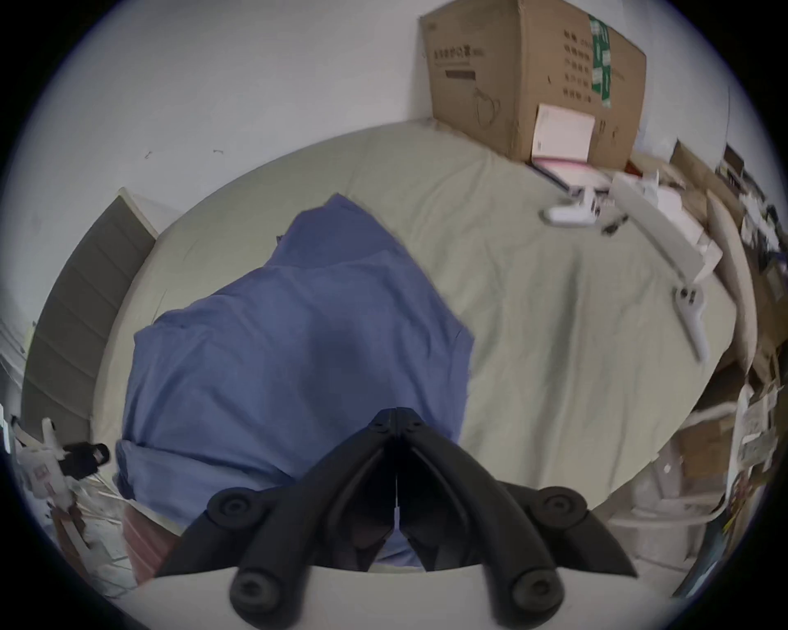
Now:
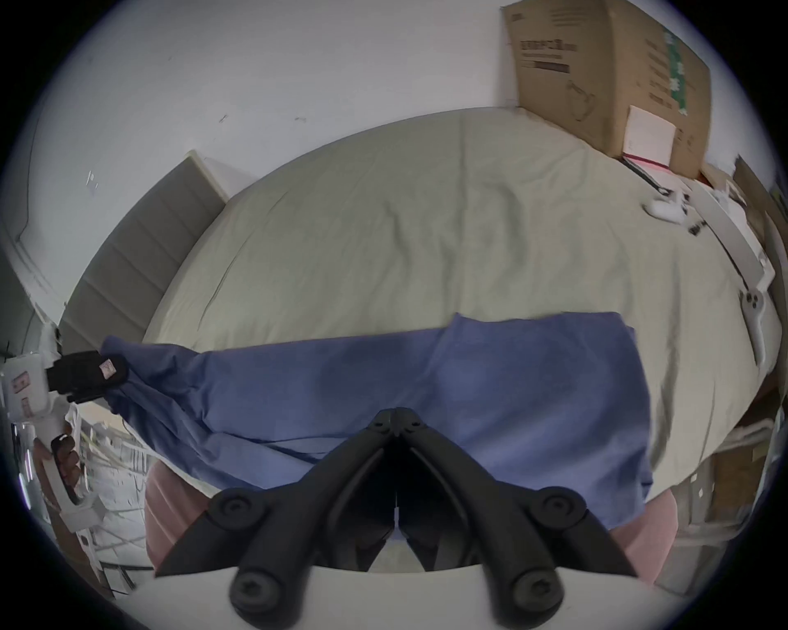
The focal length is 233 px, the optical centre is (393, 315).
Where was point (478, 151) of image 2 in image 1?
[369, 177]
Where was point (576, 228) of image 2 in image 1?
[446, 255]
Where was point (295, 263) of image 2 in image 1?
hidden
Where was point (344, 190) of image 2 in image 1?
[244, 234]
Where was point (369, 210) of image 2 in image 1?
[259, 258]
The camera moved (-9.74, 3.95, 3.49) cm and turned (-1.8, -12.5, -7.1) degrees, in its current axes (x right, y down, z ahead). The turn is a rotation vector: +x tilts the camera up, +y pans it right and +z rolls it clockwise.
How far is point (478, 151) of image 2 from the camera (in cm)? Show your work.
In image 1: (369, 177)
Lens distortion: too large to triangulate
Depth ≈ 39.2 cm
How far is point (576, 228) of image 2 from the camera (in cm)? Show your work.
In image 1: (446, 255)
Lens distortion: too large to triangulate
Depth ≈ 22.5 cm
